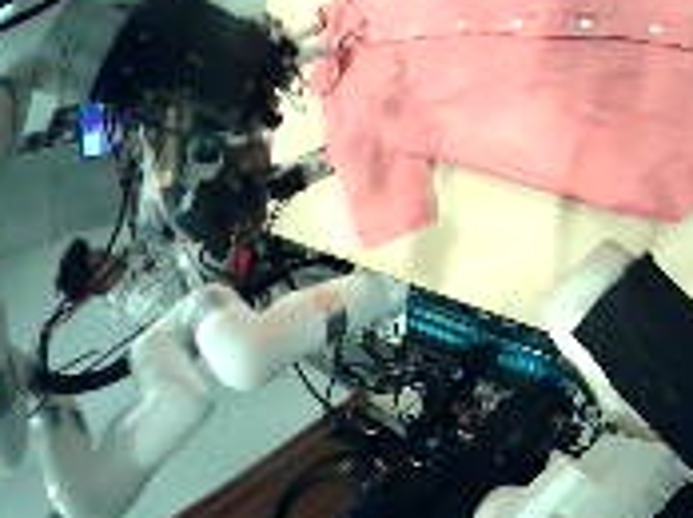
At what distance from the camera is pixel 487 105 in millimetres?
312

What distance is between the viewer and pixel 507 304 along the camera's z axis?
1.113 feet

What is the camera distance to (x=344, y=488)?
1347 mm

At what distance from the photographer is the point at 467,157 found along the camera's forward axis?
34.6 cm

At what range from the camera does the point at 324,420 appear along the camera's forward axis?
5.553 ft

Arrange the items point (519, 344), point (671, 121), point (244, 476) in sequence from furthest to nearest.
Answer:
1. point (244, 476)
2. point (519, 344)
3. point (671, 121)

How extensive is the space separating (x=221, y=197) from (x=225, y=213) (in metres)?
0.014

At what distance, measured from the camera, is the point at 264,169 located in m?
0.281

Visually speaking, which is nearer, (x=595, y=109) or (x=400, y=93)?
(x=595, y=109)

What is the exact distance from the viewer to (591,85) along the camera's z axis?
0.711 feet

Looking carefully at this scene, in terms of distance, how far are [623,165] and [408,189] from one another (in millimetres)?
282

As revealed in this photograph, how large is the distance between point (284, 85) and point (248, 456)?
174.6cm

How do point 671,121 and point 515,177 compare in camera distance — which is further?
point 515,177

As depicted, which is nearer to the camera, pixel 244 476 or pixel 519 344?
pixel 519 344

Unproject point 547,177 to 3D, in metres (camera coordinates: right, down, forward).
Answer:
(0.213, -0.096, 0.274)

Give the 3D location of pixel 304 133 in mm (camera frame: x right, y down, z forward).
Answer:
(-90, -242, 585)

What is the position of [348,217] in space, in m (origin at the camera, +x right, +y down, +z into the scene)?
(0.002, -0.073, 0.532)

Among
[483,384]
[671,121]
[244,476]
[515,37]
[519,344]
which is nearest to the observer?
[671,121]

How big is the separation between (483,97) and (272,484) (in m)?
1.725

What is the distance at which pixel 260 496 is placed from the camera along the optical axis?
48.53 inches

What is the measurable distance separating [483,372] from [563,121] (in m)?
0.392

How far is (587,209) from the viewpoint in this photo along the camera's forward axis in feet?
0.811

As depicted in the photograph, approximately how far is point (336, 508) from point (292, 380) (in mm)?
935
